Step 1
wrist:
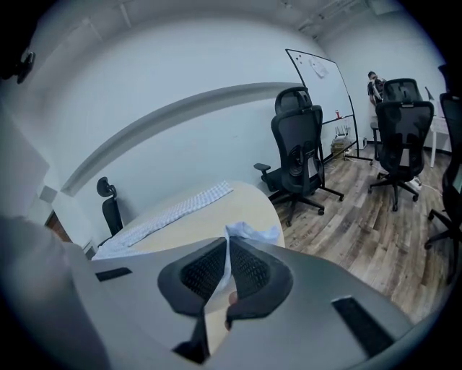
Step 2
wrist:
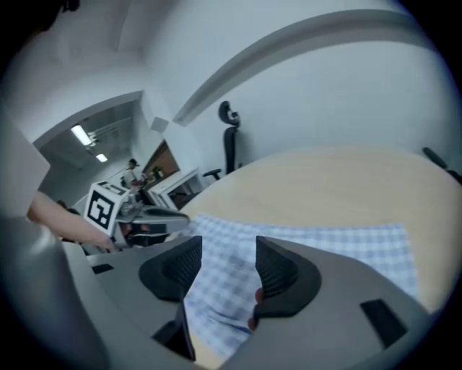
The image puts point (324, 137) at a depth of 61 cm.
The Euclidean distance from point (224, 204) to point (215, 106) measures 108 cm.
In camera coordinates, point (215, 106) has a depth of 99 cm.
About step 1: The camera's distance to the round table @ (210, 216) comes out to 35 cm.
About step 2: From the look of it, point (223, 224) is 26 cm from the camera.
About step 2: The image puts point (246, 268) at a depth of 15 cm.
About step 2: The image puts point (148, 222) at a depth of 15 cm.
